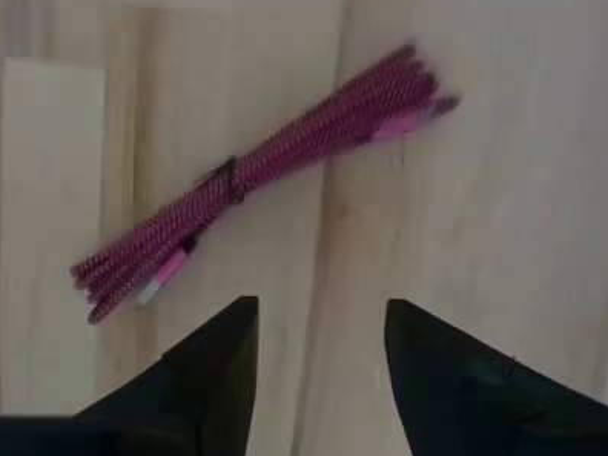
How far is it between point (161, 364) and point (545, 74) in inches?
7.69

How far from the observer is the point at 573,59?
20.4 centimetres

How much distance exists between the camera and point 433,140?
0.207 meters

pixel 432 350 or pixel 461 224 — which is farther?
pixel 461 224

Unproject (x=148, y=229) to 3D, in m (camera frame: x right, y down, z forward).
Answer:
(-0.064, 0.001, 0.201)

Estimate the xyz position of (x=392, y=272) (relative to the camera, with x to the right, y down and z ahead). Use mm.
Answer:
(38, 19, 215)

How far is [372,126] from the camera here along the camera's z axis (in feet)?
0.640

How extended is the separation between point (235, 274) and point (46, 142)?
9.5cm

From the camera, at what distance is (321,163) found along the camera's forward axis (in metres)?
0.206

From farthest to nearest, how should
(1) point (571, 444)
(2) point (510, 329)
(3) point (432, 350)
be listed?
(2) point (510, 329) > (3) point (432, 350) > (1) point (571, 444)

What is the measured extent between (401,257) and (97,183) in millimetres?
132

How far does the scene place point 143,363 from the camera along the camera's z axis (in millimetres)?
216

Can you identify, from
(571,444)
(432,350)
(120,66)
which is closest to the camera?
(571,444)

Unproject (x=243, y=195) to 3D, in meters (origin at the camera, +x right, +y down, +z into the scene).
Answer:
(-0.025, -0.013, 0.201)

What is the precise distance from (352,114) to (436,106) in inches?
1.27

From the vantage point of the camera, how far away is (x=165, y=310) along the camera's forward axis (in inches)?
8.39

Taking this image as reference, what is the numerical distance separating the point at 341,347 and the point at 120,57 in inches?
6.00

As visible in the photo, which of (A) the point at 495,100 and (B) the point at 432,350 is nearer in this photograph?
(B) the point at 432,350

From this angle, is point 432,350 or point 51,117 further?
point 51,117

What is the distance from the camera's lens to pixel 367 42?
0.655 ft

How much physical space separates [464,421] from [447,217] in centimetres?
14.8

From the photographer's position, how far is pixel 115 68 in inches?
7.76

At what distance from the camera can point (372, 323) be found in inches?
8.58
